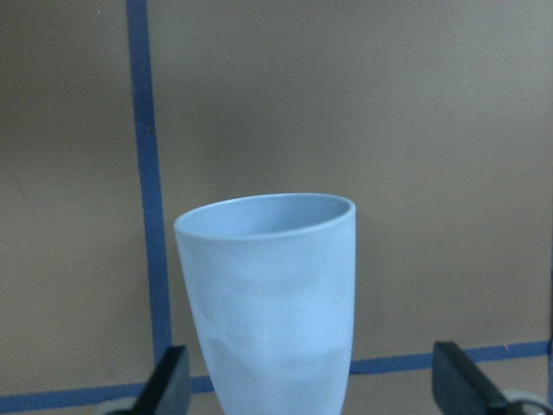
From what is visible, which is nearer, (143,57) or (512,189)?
(143,57)

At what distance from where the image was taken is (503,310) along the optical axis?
243mm

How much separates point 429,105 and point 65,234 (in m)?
0.206

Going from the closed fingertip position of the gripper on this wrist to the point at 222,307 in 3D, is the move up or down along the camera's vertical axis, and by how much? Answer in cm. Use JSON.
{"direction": "up", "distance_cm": 2.0}

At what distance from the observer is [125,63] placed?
200 mm

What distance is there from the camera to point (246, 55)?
208 mm

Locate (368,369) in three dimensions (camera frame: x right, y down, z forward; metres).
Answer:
(0.053, 0.094, 0.234)

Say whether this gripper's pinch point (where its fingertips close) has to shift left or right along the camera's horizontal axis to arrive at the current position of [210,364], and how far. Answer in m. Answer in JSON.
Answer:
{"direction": "left", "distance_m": 0.041}

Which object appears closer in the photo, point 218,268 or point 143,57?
point 218,268

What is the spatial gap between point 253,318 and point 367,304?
10.1cm

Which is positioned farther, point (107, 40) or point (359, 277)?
point (359, 277)

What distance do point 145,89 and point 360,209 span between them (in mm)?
130

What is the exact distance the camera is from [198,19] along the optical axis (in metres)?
0.203

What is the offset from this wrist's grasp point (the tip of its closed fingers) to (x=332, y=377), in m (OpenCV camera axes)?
(0.010, 0.012, 0.006)

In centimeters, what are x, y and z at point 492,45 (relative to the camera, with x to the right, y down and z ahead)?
(12.1, -9.2, 22.5)

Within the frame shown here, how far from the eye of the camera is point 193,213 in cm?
20.4

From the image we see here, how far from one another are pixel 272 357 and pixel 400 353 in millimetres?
114

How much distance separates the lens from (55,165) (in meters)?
0.200

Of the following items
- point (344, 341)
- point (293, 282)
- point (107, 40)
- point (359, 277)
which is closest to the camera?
point (293, 282)

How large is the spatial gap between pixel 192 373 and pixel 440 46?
0.226m

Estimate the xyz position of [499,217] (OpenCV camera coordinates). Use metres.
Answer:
(0.131, 0.005, 0.236)

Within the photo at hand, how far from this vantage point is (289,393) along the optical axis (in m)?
0.159

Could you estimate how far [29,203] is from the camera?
200 millimetres

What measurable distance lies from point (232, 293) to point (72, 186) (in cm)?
11.0

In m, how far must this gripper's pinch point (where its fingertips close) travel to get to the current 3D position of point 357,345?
0.082

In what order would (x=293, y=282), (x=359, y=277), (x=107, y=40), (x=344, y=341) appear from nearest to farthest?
(x=293, y=282) → (x=344, y=341) → (x=107, y=40) → (x=359, y=277)

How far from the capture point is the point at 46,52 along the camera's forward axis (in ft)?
0.637
